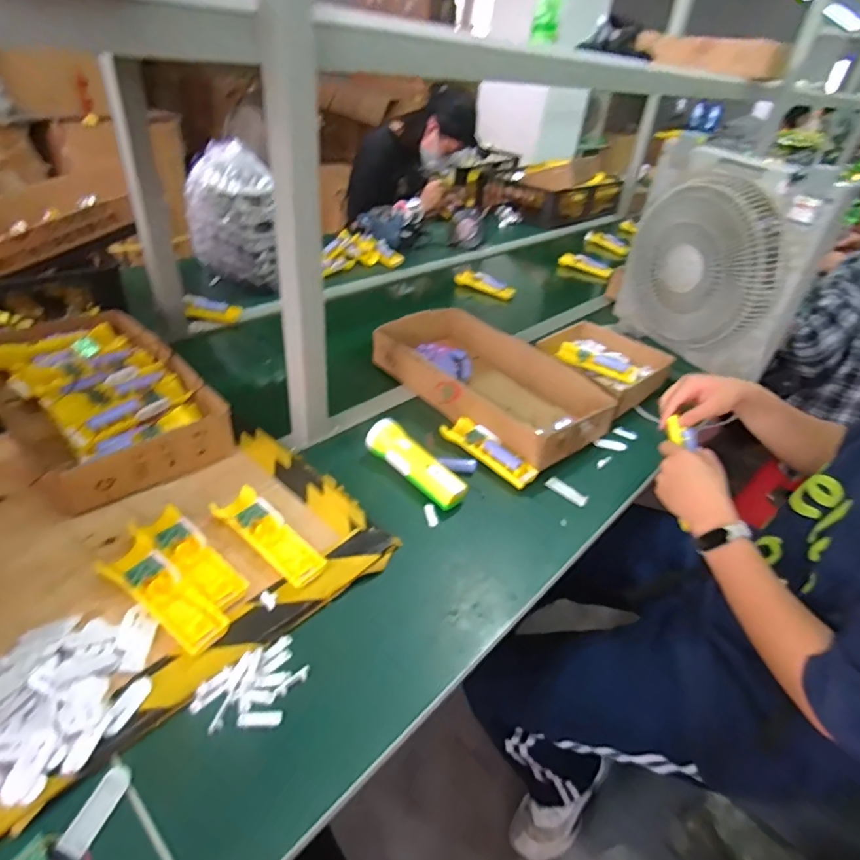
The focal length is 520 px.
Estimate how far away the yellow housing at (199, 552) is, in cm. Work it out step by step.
Opposite edges: (155, 518), (238, 602)
Real size ≈ 13.3 cm
Apparent size = √((238 - 155)² + (602 - 518)²) = 118 px
Distance from the camera = focal length × real size / apparent size = 520 × 13.3 / 118 = 58.6 cm
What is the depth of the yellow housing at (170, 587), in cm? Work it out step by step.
Opposite edges: (123, 554), (213, 643)
Real size ≈ 13.3 cm
Apparent size = √((213 - 123)² + (643 - 554)²) = 127 px
Distance from the camera = focal length × real size / apparent size = 520 × 13.3 / 127 = 54.5 cm
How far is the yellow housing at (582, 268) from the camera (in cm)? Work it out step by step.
Opposite edges: (559, 256), (612, 274)
Real size ≈ 17.4 cm
Apparent size = √((612 - 559)² + (274 - 256)²) = 56 px
Distance from the camera = focal length × real size / apparent size = 520 × 17.4 / 56 = 161.6 cm
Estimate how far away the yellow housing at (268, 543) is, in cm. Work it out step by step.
Opposite edges: (232, 501), (316, 577)
Real size ≈ 13.6 cm
Apparent size = √((316 - 232)² + (577 - 501)²) = 113 px
Distance from the camera = focal length × real size / apparent size = 520 × 13.6 / 113 = 62.6 cm
